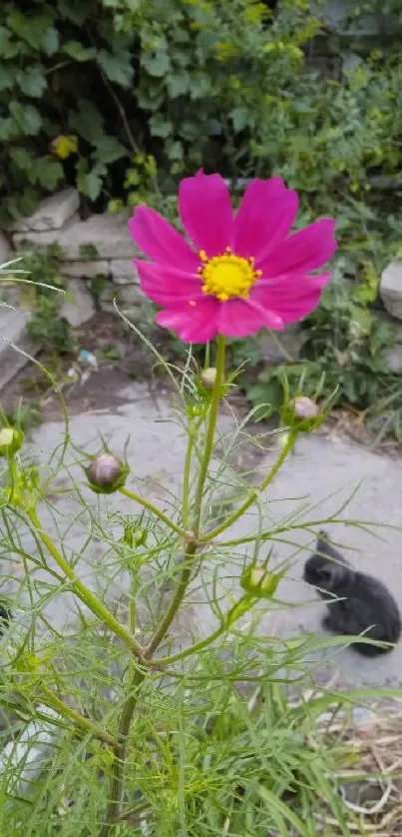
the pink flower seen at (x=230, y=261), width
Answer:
Around 7.0 cm
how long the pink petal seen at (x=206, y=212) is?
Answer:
Around 3.1 cm
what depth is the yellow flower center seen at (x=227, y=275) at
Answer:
Around 43.8 cm
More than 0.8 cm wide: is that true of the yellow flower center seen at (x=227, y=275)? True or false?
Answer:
True
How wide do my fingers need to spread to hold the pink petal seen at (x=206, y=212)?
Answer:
Around 1.9 cm
